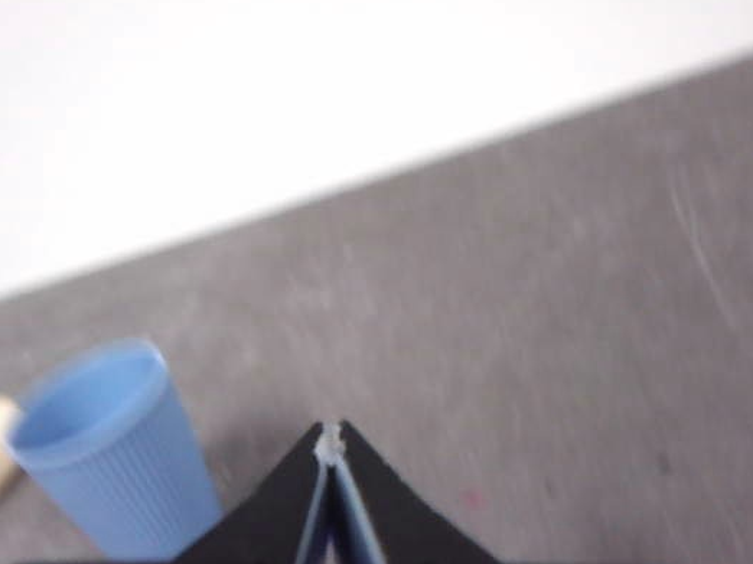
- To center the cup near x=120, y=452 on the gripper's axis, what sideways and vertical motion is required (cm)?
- Left 9cm, down 9cm.
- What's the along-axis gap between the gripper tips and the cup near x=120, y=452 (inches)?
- 5in.
